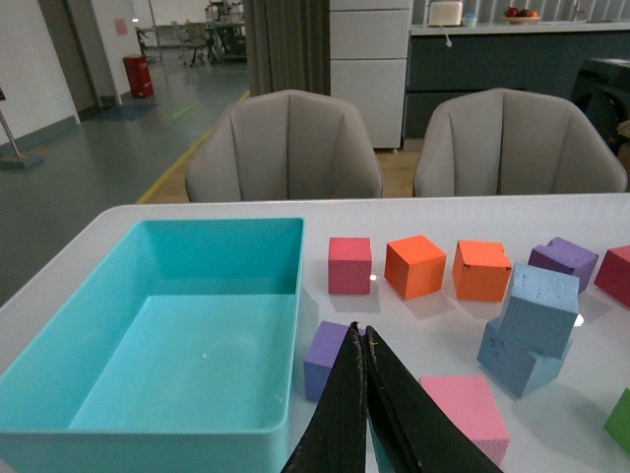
the turquoise bin near 178,326 to point 31,329 straight line (centimetres) ... 19.6
the turquoise bin near 178,326 camera depth (centimetres) ... 50.7
point 31,329 distance from viewpoint (centimetres) ... 51.2
spatial distance point 551,336 to point 462,278 (centimetres) ... 16.6
point 462,278 camera range (centimetres) ... 52.0
foreground pick, point 176,378 vs point 551,336 ... point 551,336
